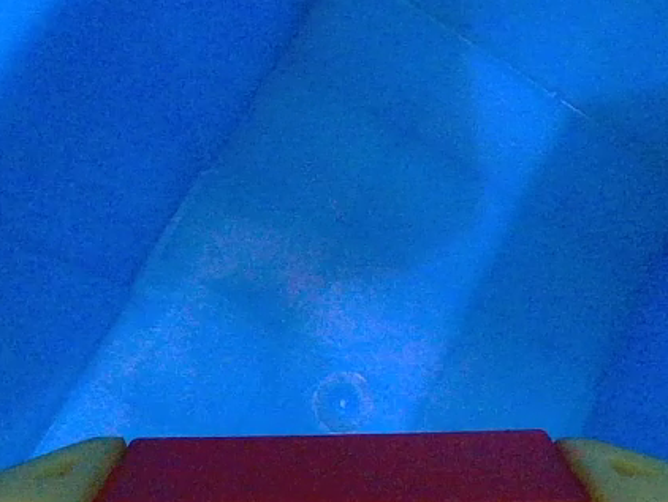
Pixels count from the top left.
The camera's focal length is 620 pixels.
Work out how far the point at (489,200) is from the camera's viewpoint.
17.8 cm.
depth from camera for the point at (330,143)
17.2 cm.
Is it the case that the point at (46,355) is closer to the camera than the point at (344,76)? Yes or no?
Yes.
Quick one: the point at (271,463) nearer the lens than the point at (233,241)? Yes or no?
Yes.
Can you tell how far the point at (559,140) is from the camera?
18.2 cm.
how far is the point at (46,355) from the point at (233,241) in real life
5.9 cm.
